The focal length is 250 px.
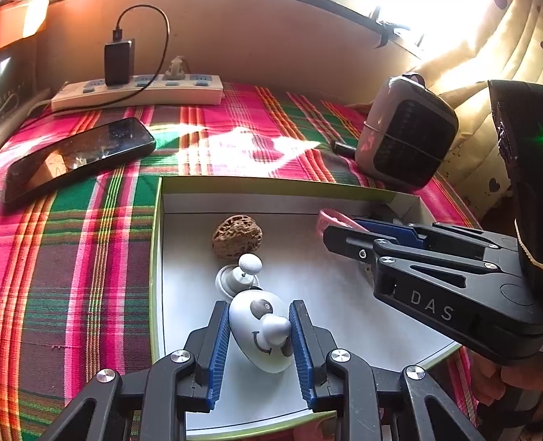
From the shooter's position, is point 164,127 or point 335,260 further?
point 164,127

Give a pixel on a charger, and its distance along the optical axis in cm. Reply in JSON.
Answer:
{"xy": [137, 92], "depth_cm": 26.3}

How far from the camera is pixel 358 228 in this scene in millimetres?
170

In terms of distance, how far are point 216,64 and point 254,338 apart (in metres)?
0.47

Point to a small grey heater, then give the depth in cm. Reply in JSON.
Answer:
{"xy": [405, 134], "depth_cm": 24.1}

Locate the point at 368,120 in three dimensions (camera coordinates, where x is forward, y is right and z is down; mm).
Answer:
(256, 111, -116)

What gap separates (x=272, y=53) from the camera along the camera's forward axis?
1.333 feet

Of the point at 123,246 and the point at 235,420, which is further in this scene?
the point at 123,246

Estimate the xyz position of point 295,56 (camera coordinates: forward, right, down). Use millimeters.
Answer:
(418, 50, -324)

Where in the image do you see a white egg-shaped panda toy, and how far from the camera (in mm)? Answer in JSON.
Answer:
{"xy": [259, 336], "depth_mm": 104}

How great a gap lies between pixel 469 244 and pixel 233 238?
0.14 metres

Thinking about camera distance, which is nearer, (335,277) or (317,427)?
(317,427)

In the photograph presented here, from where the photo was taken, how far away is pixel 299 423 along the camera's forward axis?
7.5 cm

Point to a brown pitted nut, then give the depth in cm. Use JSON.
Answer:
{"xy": [236, 238], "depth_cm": 14.1}

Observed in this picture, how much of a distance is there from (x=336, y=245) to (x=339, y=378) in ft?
0.33

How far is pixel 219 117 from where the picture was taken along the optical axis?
29.3 cm

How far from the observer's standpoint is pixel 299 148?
287 mm

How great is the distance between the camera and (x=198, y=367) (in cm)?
6.8

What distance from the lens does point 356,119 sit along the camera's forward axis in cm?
45.1

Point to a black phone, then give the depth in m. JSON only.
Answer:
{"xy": [80, 157], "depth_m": 0.172}

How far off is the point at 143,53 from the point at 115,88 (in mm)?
161

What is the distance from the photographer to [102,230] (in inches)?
5.77
